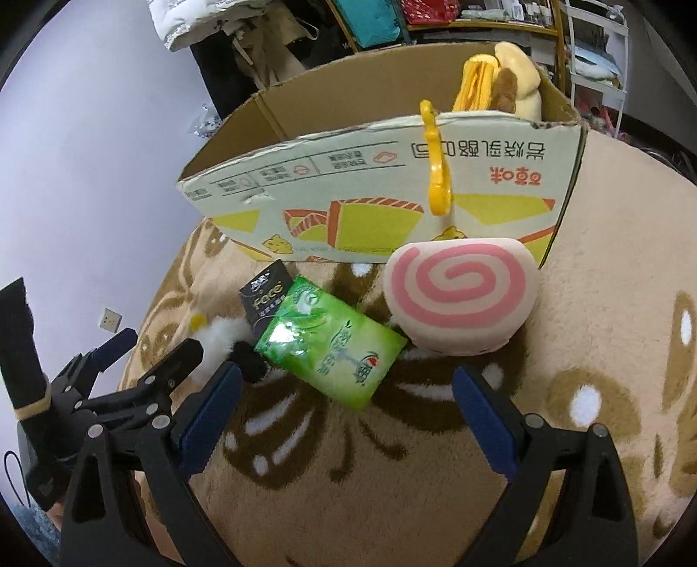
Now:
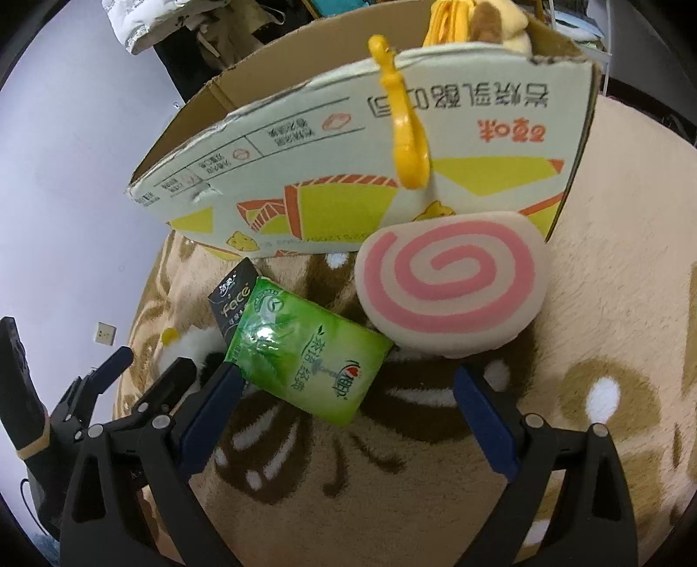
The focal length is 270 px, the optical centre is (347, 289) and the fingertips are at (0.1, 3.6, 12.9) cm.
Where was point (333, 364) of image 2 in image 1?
[356, 353]
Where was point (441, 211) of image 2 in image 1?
[455, 234]
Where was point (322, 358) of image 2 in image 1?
[347, 348]
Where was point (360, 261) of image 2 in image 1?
[388, 268]
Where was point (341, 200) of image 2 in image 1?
[376, 218]
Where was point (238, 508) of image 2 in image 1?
[241, 493]
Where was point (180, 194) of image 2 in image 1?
[233, 195]
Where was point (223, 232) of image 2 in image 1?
[263, 233]
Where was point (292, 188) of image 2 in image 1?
[337, 204]
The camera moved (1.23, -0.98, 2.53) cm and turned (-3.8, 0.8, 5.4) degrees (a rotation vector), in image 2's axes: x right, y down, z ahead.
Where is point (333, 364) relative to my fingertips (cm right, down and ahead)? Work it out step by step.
In image 1: (356, 353)
Lens distortion: small
Without the rotation = (356, 353) rotated by (3.8, -0.8, -5.4) degrees = (357, 333)
Disparity in y = 333 - 364 = -31 px
Pixels from centre = 333 - 289 = 44 px
Depth = (focal length · move down - pixels from centre · move ahead) / disparity = (270 · (-0.98) - 44 · 2.53) / (-31) = (-264.6 - 111.32) / (-31) = -375.92 / (-31) = 12.1 cm
Right of the camera = (x - centre x) · depth / focal length = (333 - 347) · 12.1 / 270 = -0.6 cm
Down from the camera = (y - centre y) · depth / focal length = (364 - 289) · 12.1 / 270 = 3.4 cm
Offset = (right, down, depth) - fingertips = (-0.6, 3.4, 12.1) - (0.1, 3.6, 12.9) = (-0.7, -0.2, -0.8) cm
Would closing now pinch that exact spot? yes
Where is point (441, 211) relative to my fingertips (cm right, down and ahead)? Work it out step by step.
In image 1: (455, 234)
Lens distortion: small
Without the rotation = (455, 234) rotated by (3.8, -0.8, -5.4) degrees = (446, 206)
Disparity in x = 446 - 441 = 5 px, too small to triangulate
Depth ≈ 11.2 cm
Right of the camera ≈ 4.2 cm
Down from the camera ≈ -3.5 cm
Offset = (right, down, depth) - fingertips = (4.2, -3.5, 11.2) - (0.1, 3.6, 12.9) = (4.1, -7.1, -1.7) cm
Would closing now pinch that exact spot? no
